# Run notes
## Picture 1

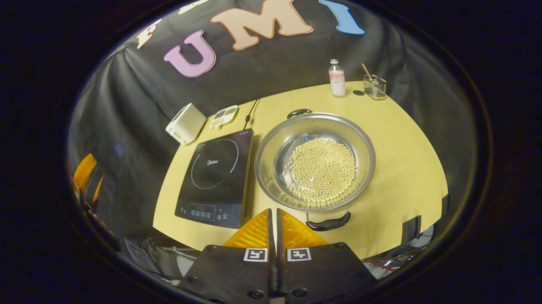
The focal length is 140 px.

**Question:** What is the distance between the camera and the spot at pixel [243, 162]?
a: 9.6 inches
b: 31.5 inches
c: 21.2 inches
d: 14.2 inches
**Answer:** d: 14.2 inches

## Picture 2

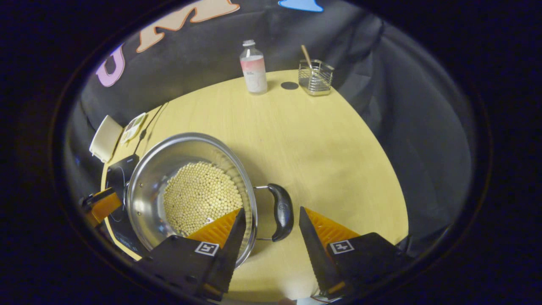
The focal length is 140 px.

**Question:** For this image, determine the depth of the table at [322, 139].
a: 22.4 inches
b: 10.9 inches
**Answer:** b: 10.9 inches

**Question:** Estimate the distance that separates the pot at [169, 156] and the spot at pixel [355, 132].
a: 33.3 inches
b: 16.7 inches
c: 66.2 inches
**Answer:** b: 16.7 inches

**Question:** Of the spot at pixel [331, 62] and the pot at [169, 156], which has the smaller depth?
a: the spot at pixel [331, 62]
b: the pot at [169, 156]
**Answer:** b: the pot at [169, 156]

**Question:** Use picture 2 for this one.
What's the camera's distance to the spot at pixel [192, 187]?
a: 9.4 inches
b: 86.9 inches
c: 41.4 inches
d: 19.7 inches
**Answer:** a: 9.4 inches

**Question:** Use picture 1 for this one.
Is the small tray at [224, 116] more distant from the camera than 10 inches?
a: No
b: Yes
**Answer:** b: Yes

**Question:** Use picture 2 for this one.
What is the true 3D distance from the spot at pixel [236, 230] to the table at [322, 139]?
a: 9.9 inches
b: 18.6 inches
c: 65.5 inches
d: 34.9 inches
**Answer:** a: 9.9 inches

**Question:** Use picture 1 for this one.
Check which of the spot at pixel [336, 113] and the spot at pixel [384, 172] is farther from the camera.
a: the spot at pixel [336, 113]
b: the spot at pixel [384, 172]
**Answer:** a: the spot at pixel [336, 113]

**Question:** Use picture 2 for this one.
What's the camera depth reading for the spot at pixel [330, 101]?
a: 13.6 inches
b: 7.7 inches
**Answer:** a: 13.6 inches

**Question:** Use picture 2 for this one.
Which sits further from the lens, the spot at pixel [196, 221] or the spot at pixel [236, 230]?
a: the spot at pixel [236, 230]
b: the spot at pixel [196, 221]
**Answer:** b: the spot at pixel [196, 221]

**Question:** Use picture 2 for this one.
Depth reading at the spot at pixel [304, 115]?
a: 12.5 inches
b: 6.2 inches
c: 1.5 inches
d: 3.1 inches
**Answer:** a: 12.5 inches

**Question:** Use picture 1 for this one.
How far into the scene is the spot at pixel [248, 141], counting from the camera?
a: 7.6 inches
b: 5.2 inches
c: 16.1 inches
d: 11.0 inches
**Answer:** c: 16.1 inches

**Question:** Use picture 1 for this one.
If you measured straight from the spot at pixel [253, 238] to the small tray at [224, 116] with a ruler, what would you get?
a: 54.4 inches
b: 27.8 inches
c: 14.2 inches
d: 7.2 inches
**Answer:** b: 27.8 inches

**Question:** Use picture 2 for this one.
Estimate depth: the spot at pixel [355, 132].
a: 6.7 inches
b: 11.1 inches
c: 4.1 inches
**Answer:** b: 11.1 inches

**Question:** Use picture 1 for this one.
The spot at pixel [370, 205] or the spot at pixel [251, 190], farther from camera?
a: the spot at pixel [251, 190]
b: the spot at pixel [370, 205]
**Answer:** a: the spot at pixel [251, 190]

